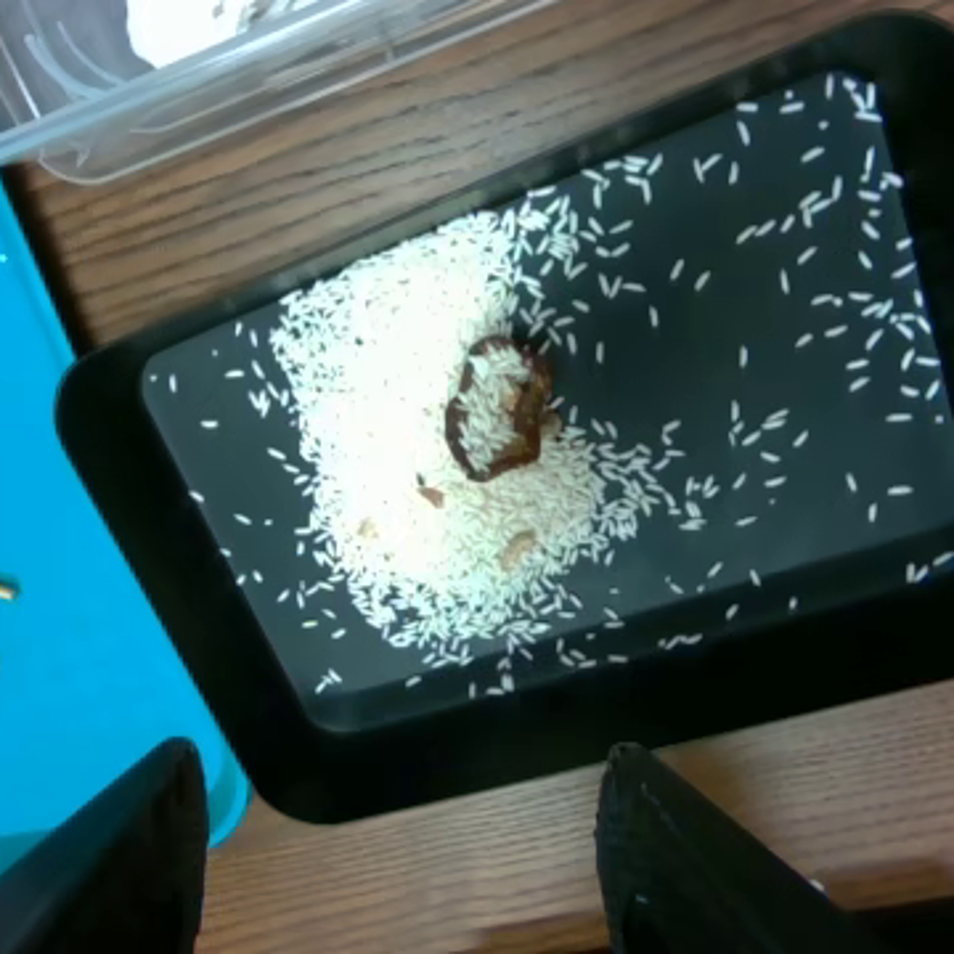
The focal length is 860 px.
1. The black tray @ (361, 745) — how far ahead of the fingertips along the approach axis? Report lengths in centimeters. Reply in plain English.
19.0 centimetres.
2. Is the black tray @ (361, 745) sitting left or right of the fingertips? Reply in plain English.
Looks like left.
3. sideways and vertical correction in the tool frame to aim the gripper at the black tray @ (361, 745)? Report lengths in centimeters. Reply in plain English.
Shift 1.5 centimetres to the left and 16.6 centimetres down.
